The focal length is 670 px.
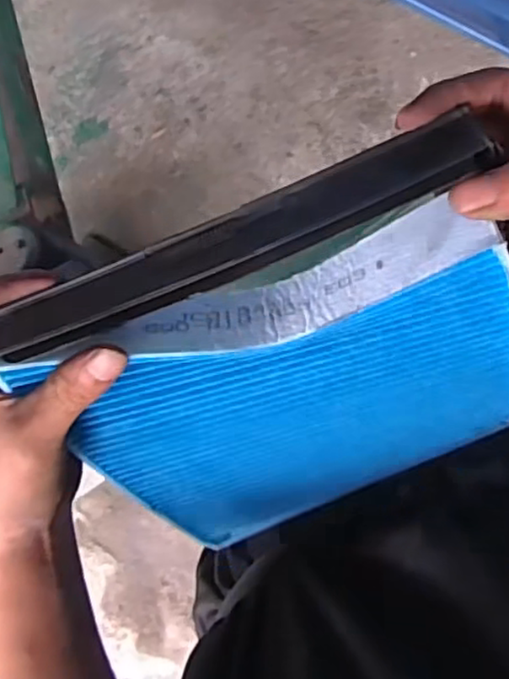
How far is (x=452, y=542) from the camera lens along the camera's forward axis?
0.354 meters

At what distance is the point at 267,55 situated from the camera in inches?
55.34

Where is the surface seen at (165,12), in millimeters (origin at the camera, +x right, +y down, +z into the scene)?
(-204, -750, 1443)

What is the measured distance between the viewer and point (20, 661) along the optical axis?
1.114 ft

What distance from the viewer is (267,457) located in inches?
14.31

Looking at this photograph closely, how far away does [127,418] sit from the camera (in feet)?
1.069

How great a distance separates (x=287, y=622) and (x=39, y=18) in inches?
59.61

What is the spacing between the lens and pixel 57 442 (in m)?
0.285

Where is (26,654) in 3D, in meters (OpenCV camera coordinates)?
(-0.107, 0.145, 0.338)

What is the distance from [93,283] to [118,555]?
1.387 metres

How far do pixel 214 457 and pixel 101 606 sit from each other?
1329 mm

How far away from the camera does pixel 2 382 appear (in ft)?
0.935

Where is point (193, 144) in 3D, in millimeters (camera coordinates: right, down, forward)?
(-137, -438, 1453)

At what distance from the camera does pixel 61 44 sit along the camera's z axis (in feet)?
4.783

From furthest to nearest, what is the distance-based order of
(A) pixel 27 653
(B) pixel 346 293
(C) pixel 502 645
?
(A) pixel 27 653 > (C) pixel 502 645 > (B) pixel 346 293

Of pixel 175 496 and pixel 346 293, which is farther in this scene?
pixel 175 496

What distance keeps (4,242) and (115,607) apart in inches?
36.28

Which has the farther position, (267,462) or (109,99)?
(109,99)

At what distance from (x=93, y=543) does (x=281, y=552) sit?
1185 mm

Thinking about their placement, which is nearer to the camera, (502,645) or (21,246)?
(502,645)

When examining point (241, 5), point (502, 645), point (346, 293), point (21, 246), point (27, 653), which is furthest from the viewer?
point (241, 5)

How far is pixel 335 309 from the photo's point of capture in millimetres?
261

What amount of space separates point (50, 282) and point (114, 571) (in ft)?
4.545
